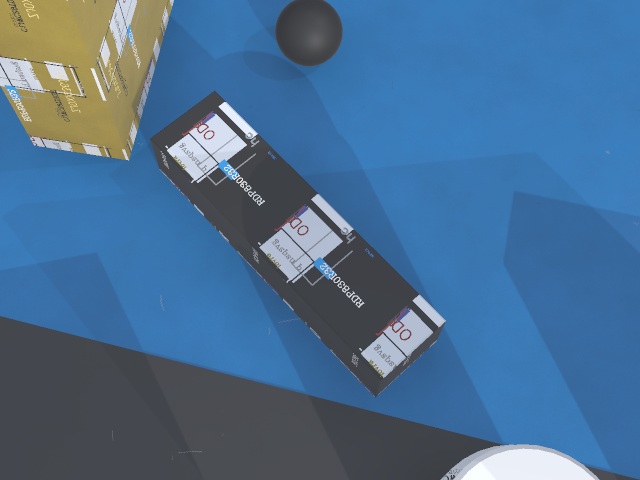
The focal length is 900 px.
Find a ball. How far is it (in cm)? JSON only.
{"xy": [309, 32], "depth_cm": 51.0}
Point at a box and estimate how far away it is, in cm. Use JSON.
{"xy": [297, 243], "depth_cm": 45.9}
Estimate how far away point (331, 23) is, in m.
0.515
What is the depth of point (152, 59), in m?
0.532
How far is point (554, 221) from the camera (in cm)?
50.7
